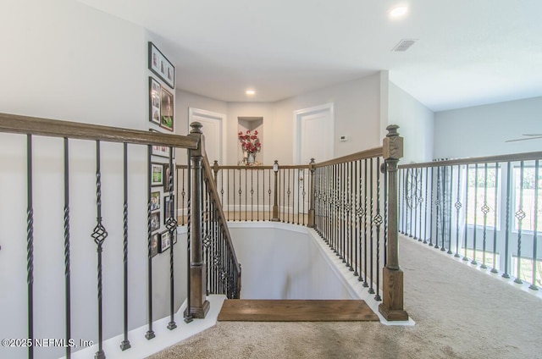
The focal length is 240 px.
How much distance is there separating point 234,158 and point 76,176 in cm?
329

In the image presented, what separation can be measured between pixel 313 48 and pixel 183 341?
3097 millimetres

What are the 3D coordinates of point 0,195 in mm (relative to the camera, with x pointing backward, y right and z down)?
(-1677, -1891, 110)

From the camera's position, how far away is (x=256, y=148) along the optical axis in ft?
17.0

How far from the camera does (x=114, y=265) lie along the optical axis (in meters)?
2.21

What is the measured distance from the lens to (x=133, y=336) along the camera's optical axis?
42.6 inches

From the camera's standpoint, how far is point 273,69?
11.5 feet

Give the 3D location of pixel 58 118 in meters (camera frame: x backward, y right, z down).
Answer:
(-1.97, -1.74, -0.50)

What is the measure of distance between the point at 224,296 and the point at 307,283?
1915 millimetres

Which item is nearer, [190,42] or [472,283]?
[472,283]

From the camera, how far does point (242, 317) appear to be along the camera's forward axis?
1244mm

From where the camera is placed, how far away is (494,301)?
151cm

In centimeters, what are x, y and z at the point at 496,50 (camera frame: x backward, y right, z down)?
(-293, 275, -158)

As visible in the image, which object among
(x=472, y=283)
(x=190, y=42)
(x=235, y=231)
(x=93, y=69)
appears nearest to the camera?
(x=472, y=283)

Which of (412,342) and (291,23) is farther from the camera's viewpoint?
(291,23)

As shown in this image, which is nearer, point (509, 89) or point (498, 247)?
point (509, 89)

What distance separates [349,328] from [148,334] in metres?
0.94

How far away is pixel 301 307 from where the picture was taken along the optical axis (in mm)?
1345

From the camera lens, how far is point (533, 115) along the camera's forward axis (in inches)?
187

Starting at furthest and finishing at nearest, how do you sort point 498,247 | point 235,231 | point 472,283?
point 498,247, point 235,231, point 472,283

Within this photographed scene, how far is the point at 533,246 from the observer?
5.69 ft

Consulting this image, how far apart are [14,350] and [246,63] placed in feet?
11.7

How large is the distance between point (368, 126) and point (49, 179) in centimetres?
389
